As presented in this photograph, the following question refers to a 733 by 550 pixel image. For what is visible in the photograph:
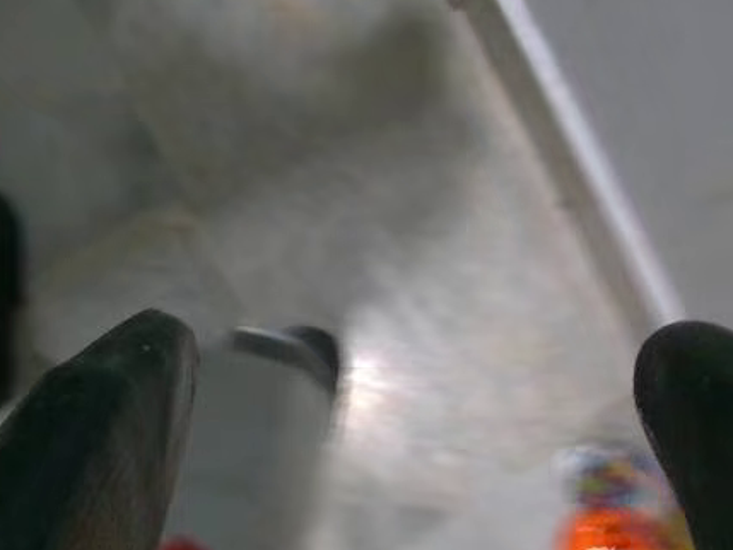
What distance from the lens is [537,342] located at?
634 mm

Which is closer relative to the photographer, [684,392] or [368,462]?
[684,392]

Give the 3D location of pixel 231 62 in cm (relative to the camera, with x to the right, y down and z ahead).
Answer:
(-11.9, -18.6, 61.7)

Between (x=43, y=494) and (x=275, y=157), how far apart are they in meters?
0.58

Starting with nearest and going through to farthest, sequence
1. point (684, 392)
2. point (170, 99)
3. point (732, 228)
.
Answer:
point (684, 392)
point (732, 228)
point (170, 99)

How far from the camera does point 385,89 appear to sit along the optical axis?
62.2 centimetres

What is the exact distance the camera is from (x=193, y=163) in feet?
2.03

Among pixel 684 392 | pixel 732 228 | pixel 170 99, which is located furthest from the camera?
pixel 170 99

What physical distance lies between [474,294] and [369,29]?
0.822 ft

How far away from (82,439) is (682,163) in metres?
0.43

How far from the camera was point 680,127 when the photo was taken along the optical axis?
0.41m

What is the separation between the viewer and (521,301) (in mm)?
632

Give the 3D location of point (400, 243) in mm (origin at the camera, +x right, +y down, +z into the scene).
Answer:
(29, -28, 627)

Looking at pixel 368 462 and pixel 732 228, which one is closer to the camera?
pixel 732 228

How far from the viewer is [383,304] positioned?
0.63 m

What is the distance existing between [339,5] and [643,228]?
0.32 metres

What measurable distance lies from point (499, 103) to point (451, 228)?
117 mm

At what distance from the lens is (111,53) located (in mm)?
615

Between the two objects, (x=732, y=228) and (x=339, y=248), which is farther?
(x=339, y=248)

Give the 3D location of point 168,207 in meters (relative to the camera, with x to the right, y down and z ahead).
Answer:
(-0.177, -0.060, 0.621)

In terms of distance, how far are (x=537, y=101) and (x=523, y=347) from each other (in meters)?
0.21

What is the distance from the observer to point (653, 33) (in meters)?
0.39

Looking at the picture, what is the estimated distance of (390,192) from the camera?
625 millimetres
